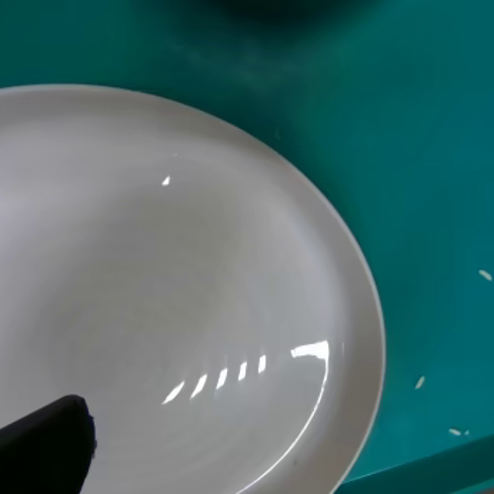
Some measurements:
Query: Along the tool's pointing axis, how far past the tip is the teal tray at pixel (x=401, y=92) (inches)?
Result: 3.9
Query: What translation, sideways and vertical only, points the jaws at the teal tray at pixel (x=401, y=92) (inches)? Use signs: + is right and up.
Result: +1.2, +2.1
